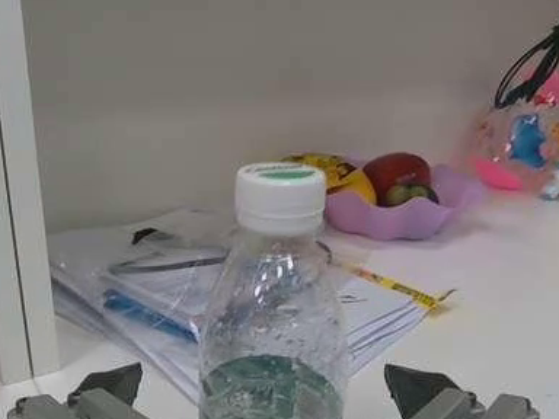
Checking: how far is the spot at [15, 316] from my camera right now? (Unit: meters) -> 0.35 meters
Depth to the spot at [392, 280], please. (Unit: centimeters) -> 55 centimeters
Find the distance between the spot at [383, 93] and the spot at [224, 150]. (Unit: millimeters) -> 256 millimeters
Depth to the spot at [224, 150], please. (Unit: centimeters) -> 68 centimeters
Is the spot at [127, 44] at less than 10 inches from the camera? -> No
